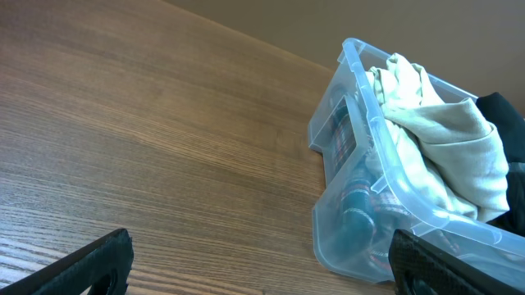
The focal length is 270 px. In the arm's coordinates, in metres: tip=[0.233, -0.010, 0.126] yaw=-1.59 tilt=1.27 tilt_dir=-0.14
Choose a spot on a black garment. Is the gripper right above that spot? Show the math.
Black garment: pixel (500, 113)
Spot straight below the gripper: below the picture
Gap right in the picture ≈ 0.311 m
Gap up in the picture ≈ 0.220 m
Picture right, in the arm's axes = (cos(yaw), sin(yaw)) = (cos(-1.59), sin(-1.59)) = (-0.019, -1.000)
Picture up, in the arm's axes = (-sin(yaw), cos(yaw)) = (1.000, -0.019)
Move = gap right · picture right + gap up · picture up = 0.311 · (-0.019, -1.000) + 0.220 · (1.000, -0.019) = (0.214, -0.315) m
Target = tip + move = (0.233, -0.010) + (0.214, -0.315) = (0.447, -0.325) m
Length of the move = √(0.214² + (-0.315)²) = 0.381 m
Lined up (within 0.02 m)? 0.381 ≥ 0.02, so no
